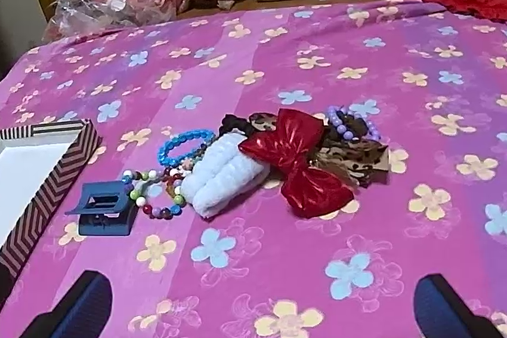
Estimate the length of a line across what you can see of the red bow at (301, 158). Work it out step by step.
Real size ≈ 9.4 cm
Edge pixels: (275, 129), (343, 205)
Size in pixels = √((343 - 275)² + (205 - 129)²) = 102 px
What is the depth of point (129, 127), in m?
0.479
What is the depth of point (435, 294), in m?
0.094
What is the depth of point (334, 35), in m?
0.584
